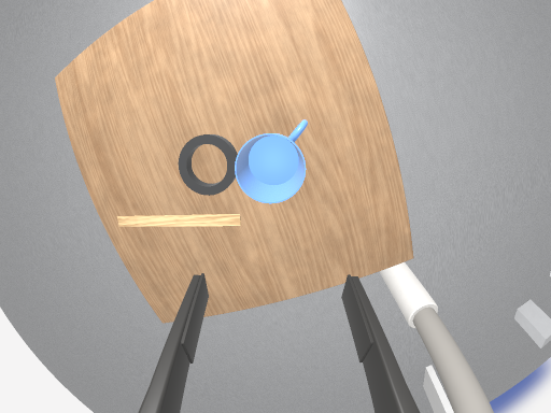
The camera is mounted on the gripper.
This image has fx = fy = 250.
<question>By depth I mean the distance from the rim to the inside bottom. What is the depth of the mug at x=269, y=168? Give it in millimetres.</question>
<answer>94 mm</answer>
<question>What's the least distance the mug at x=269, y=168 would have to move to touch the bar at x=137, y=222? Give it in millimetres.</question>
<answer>73 mm</answer>
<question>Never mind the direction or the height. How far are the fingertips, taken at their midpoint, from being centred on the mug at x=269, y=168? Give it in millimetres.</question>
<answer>27 mm</answer>
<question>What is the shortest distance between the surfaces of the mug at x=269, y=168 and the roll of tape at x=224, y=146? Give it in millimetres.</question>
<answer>14 mm</answer>
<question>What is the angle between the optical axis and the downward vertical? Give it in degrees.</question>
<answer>18°</answer>
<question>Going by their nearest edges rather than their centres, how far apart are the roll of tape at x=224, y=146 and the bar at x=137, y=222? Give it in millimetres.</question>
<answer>44 mm</answer>
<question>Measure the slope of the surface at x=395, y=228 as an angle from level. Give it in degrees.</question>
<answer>0°</answer>
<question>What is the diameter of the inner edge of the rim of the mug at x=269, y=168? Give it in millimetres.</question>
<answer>96 mm</answer>
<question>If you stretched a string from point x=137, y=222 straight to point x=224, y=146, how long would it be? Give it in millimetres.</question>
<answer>263 mm</answer>
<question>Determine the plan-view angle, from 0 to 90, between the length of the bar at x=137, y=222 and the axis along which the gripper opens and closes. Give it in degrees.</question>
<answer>4°</answer>
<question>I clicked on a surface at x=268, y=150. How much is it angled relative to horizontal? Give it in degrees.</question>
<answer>0°</answer>
